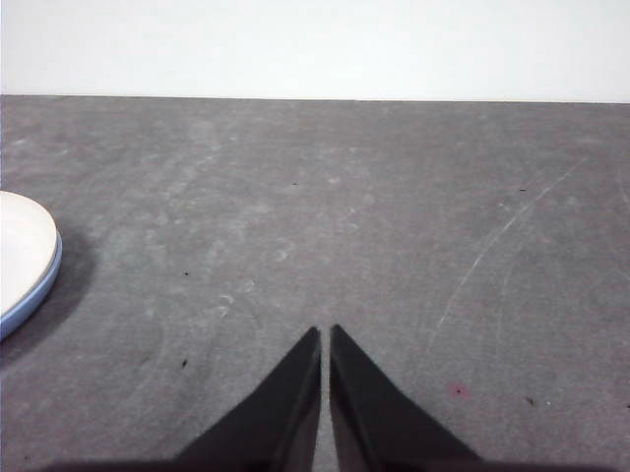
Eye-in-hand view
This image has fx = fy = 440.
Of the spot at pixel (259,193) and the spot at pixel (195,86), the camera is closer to the spot at pixel (259,193).
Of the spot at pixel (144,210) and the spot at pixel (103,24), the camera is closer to the spot at pixel (144,210).
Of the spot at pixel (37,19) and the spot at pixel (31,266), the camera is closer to the spot at pixel (31,266).
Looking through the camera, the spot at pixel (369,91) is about 68.6cm away.
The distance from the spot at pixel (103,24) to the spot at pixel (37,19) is 10.5cm.
